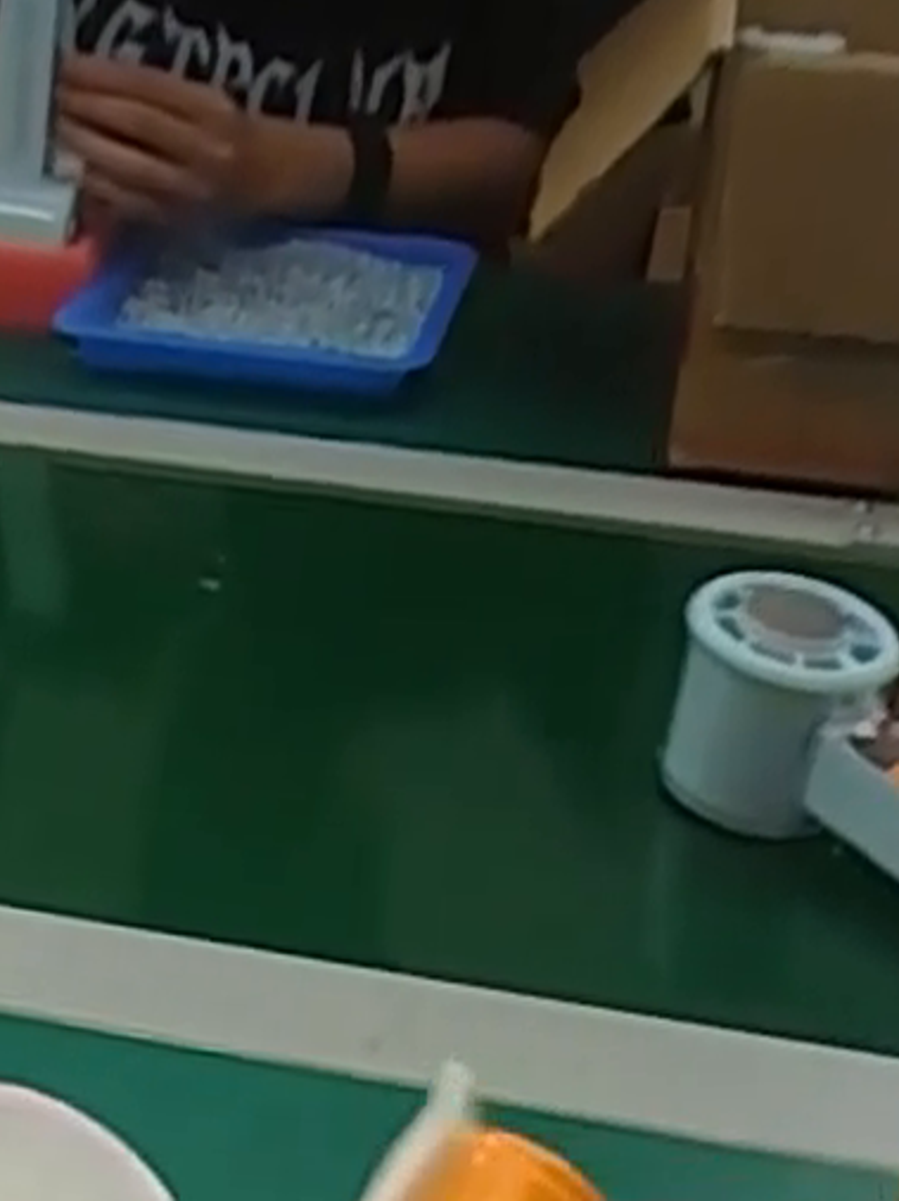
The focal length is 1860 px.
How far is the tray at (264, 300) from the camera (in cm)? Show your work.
Edges: (63, 303), (449, 332)
Actual size ≈ 19.0 cm
Size in the image = sqrt((449 - 63)^2 + (332 - 303)^2) = 387 px
Distance from the camera = focal length * actual size / size in the image = 1860 * 19.0 / 387 = 91.3 cm
